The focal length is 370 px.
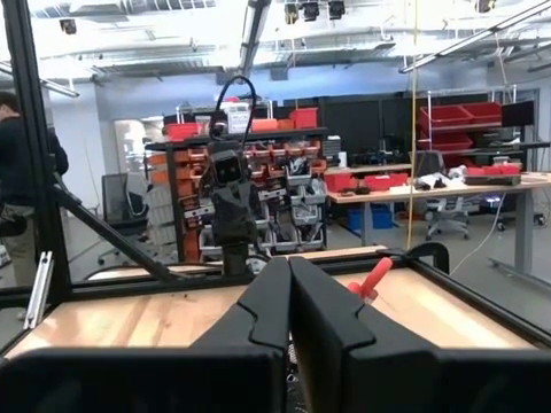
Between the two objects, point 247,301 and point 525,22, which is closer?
point 247,301

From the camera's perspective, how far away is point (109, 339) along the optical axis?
552mm

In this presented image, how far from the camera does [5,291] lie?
0.709 metres

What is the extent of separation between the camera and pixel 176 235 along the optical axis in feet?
8.369

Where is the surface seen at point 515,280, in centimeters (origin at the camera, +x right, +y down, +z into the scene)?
(170.2, 52.7, 275.1)

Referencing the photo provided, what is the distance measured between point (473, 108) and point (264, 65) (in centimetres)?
248.9

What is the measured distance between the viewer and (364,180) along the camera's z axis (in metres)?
2.562

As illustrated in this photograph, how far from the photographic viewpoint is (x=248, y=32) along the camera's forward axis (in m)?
4.114

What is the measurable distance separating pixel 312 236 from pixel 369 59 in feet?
11.233

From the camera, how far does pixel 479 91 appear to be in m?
4.727

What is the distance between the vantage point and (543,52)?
502.0 centimetres

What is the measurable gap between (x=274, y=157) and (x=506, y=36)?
4.136 meters

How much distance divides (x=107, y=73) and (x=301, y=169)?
363.6 centimetres

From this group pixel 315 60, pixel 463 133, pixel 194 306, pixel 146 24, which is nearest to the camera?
pixel 194 306

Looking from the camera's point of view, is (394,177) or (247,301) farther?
(394,177)

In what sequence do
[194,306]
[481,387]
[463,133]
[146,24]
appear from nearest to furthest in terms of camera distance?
[481,387] → [194,306] → [146,24] → [463,133]

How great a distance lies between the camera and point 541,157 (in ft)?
13.540

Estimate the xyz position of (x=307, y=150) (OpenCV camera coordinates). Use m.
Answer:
(0.184, -0.335, 2.271)

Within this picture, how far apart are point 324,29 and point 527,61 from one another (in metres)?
2.808

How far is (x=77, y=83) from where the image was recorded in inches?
176.46

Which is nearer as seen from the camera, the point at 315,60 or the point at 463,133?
the point at 463,133

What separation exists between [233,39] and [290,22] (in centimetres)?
85.4

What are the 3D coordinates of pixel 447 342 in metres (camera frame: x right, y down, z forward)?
(0.224, 0.179, 0.502)
